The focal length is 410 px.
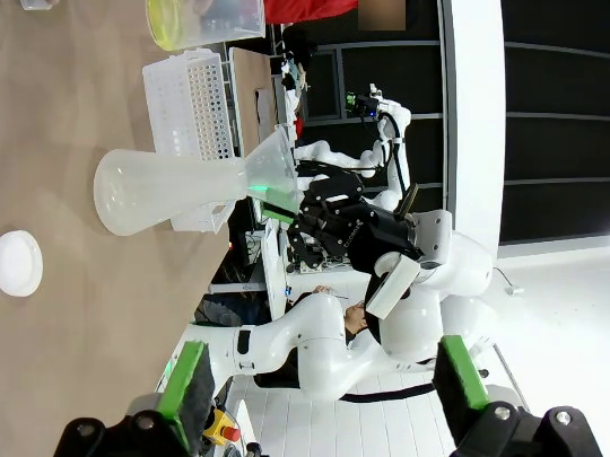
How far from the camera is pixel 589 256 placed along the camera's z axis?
4.594 m

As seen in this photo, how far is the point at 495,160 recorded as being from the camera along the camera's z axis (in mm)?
4325

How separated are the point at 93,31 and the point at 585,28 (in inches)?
207.69

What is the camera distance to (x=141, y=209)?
0.448 metres

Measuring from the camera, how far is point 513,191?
4540mm

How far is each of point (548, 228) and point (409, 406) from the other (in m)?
3.307

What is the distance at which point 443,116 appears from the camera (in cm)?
436.2

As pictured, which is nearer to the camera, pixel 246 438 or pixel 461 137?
pixel 246 438

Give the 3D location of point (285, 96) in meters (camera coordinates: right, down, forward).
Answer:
(-0.166, -1.068, 3.195)

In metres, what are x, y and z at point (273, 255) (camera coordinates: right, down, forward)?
(-0.169, 0.146, 2.205)

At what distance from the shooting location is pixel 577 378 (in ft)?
9.372

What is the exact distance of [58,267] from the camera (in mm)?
341

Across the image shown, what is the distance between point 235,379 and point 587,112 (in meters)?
4.987

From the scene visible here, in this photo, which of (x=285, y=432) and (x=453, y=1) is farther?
(x=453, y=1)

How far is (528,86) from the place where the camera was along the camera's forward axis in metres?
3.987

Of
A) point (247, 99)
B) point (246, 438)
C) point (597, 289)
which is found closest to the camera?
point (246, 438)

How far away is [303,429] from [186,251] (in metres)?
2.639

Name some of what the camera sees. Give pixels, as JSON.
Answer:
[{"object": "solutions", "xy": [165, 14]}]
